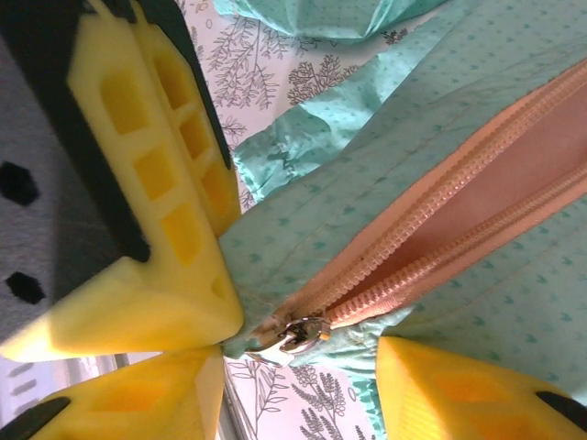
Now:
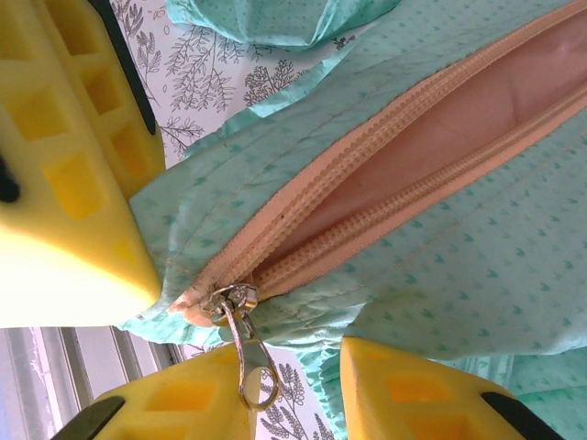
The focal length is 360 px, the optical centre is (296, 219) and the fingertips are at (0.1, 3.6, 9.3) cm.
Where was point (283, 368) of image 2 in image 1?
[324, 377]
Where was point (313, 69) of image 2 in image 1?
[366, 64]
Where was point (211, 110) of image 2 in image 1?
[254, 108]
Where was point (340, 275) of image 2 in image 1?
[409, 312]
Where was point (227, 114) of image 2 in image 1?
[271, 112]
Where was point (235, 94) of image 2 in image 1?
[278, 92]
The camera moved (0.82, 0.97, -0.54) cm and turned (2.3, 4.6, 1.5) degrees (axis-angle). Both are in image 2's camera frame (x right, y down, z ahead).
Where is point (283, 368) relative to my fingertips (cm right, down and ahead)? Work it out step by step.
In image 1: (324, 377)
Lens distortion: small
With the camera's turn undone = (324, 377) rotated by (-2.3, -4.6, -1.5) degrees = (300, 394)
Shift in y = 394 − 368 = 26 px
Pixels from centre = 394 − 219 = 175 px
Depth = (focal length × move down − pixels from centre × move ahead) ÷ shift = (360 × 0.97 − 175 × (-0.54)) ÷ 26 = (349.2 − (-94.5)) ÷ 26 = 443.7 ÷ 26 = 17.1 cm
Right of the camera = (x − centre x) × depth ÷ focal length = (283 − 296) × 17.1 ÷ 360 = -0.6 cm
Down from the camera = (y − centre y) × depth ÷ focal length = (368 − 219) × 17.1 ÷ 360 = 7.1 cm
From the fingertips = (right, down, depth) − fingertips = (-0.6, 7.1, 17.1) − (0.1, 3.6, 9.3) = (-0.7, 3.5, 7.8) cm
If I closed now, would that point be between the fingertips? no
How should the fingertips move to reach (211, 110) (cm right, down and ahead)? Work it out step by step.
In image 1: (254, 108)
Lens distortion: small
With the camera's turn undone = (254, 108) rotated by (-2.3, -4.6, -1.5) degrees = (222, 124)
Shift in y = 124 − 110 = 14 px
Pixels from centre = 124 − 219 = -95 px
Depth = (focal length × move down − pixels from centre × move ahead) ÷ shift = (360 × 0.97 − (-95) × (-0.54)) ÷ 14 = (349.2 − 51.3) ÷ 14 = 297.9 ÷ 14 = 21.3 cm
Right of the camera = (x − centre x) × depth ÷ focal length = (211 − 296) × 21.3 ÷ 360 = -5.0 cm
Down from the camera = (y − centre y) × depth ÷ focal length = (110 − 219) × 21.3 ÷ 360 = -6.4 cm
From the fingertips = (right, down, depth) − fingertips = (-5.0, -6.4, 21.3) − (0.1, 3.6, 9.3) = (-5.1, -10.0, 12.0) cm
If I closed now, would that point be between the fingertips? no
